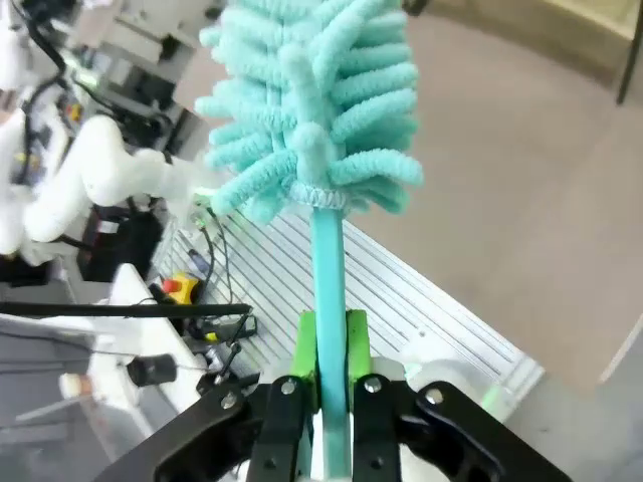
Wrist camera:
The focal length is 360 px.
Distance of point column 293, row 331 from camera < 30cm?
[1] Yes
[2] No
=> [2] No
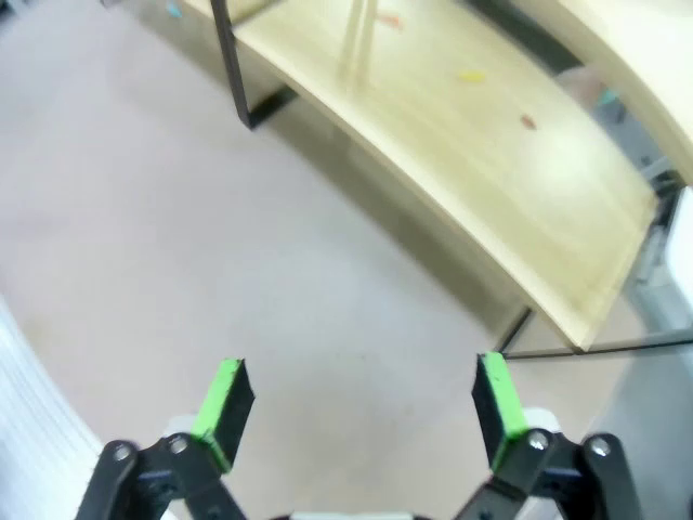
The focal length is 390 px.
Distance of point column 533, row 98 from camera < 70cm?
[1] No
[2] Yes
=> [2] Yes
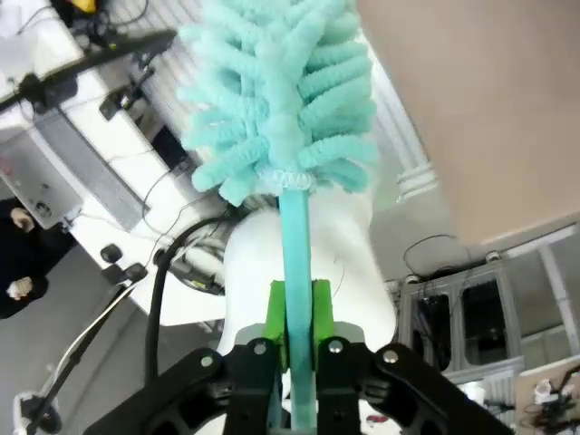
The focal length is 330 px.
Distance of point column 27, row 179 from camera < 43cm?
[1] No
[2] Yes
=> [1] No
